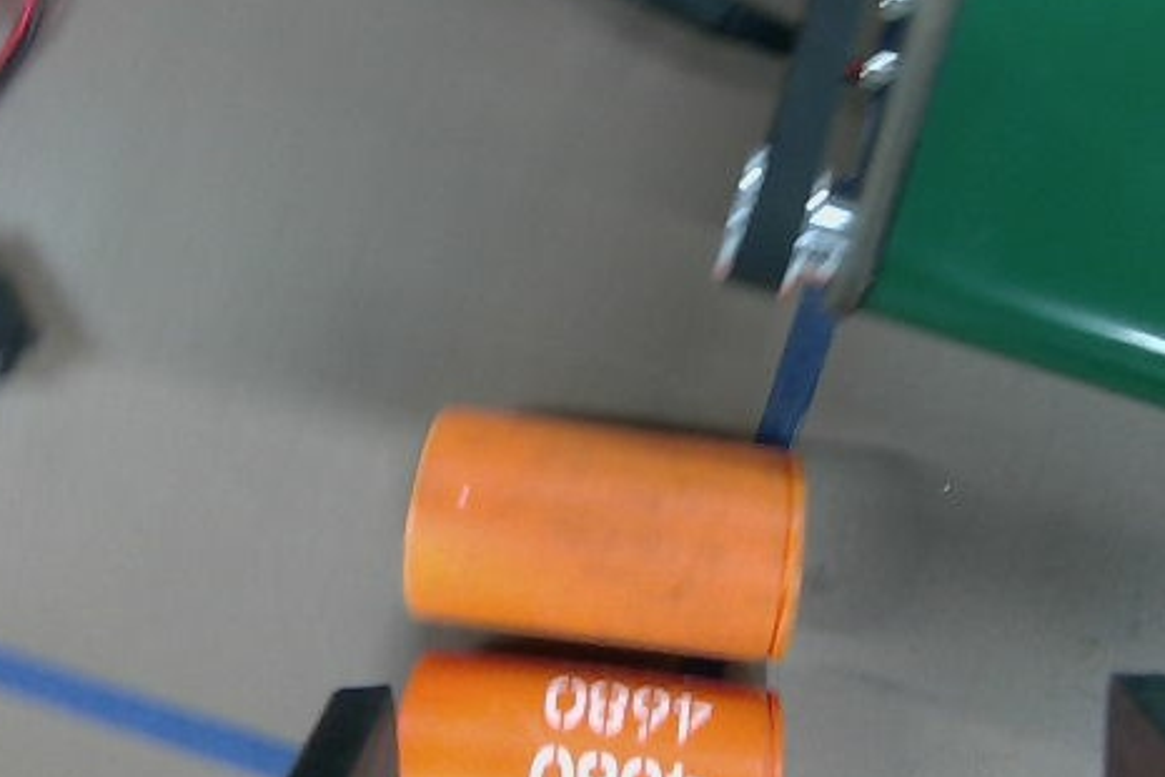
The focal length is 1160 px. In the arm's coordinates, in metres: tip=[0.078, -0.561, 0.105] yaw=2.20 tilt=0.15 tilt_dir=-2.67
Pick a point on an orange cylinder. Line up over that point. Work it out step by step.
Orange cylinder: at (657, 540)
Spot straight below the gripper: (703, 579)
Offset right in the image ≈ -0.010 m
Offset up in the image ≈ 0.008 m
Image right, in the arm's axes = (cos(yaw), sin(yaw)) = (cos(2.20), sin(2.20)) = (-0.589, 0.808)
Image up, in the arm's axes = (-sin(yaw), cos(yaw)) = (-0.808, -0.589)
Move = offset right * image right + offset up * image up = -0.010 * (-0.589, 0.808) + 0.008 * (-0.808, -0.589) = (-0.001, -0.013) m
Goal = tip + move = (0.078, -0.561) + (-0.001, -0.013) = (0.077, -0.574) m
Length of the move = sqrt((-0.001)^2 + (-0.013)^2) = 0.013 m
Lined up before the move (within 0.02 m)? 0.013 < 0.02, so yes
